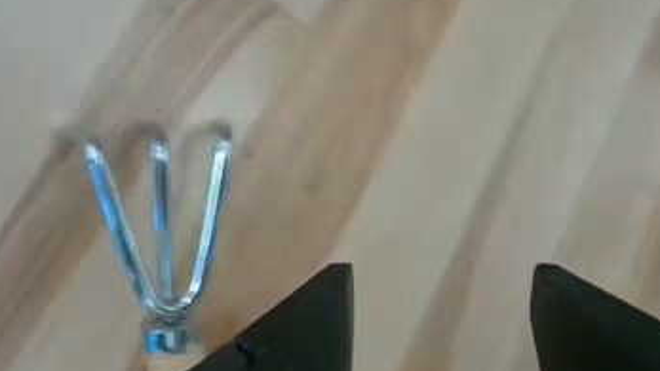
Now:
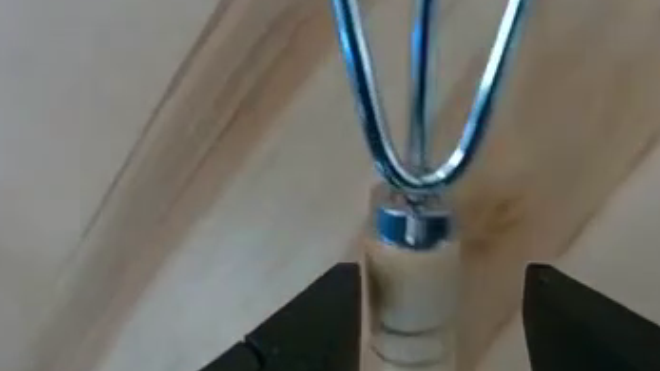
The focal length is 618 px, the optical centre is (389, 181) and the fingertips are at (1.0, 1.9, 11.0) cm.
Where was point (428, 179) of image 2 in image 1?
[179, 306]
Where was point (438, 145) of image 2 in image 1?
[181, 284]
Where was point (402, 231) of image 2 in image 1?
[164, 342]
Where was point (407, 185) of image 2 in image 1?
[166, 312]
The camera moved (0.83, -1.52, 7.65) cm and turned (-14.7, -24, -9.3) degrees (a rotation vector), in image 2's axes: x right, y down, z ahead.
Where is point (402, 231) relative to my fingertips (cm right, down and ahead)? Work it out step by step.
In image 1: (164, 342)
Lens distortion: small
Corrected for the turn = (164, 342) rotated by (14.7, 24, 9.3) degrees = (426, 159)
Parallax in y = 159 - 231 = -72 px
Pixels from centre = 159 - 181 = -22 px
Depth = (focal length · move down - pixels from centre · move ahead) / parallax = (618 · (-1.52) - (-22) · 7.65) / (-72) = (-939.36 - (-168.3)) / (-72) = -771.06 / (-72) = 10.7 cm
Right of the camera = (x - centre x) · depth / focal length = (402 - 389) · 10.7 / 618 = 0.2 cm
Down from the camera = (y - centre y) · depth / focal length = (231 - 181) · 10.7 / 618 = 0.9 cm
Offset = (right, down, depth) - fingertips = (0.2, 0.9, 10.7) - (1.0, 1.9, 11.0) = (-0.8, -1.0, -0.3) cm
Between the fingers? maybe
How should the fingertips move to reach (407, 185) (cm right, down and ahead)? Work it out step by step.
In image 1: (166, 312)
Lens distortion: small
Corrected for the turn = (166, 312) rotated by (14.7, 24, 9.3) degrees = (431, 133)
Parallax in y = 133 - 185 = -52 px
Pixels from centre = 133 - 181 = -48 px
Depth = (focal length · move down - pixels from centre · move ahead) / parallax = (618 · (-1.52) - (-48) · 7.65) / (-52) = (-939.36 - (-367.2)) / (-52) = -572.16 / (-52) = 11.0 cm
Right of the camera = (x - centre x) · depth / focal length = (407 - 389) · 11.0 / 618 = 0.3 cm
Down from the camera = (y - centre y) · depth / focal length = (185 - 181) · 11.0 / 618 = 0.1 cm
Offset = (right, down, depth) - fingertips = (0.3, 0.1, 11.0) - (1.0, 1.9, 11.0) = (-0.7, -1.8, 0.0) cm
Between the fingers? maybe
